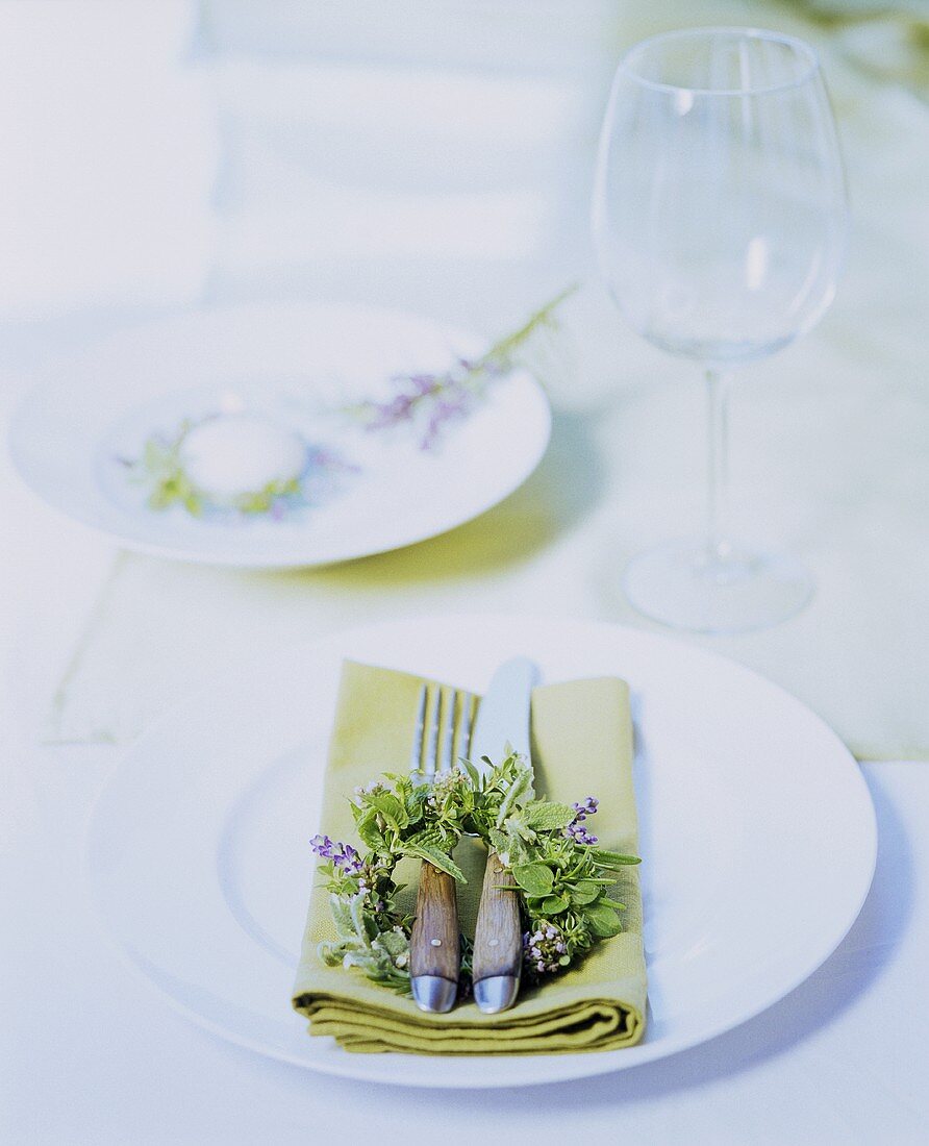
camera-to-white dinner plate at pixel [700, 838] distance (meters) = 0.74
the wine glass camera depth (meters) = 0.91
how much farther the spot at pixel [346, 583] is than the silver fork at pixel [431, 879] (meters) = 0.28
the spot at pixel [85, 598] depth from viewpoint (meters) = 0.95
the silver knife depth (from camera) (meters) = 0.67
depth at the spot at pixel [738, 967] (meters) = 0.67
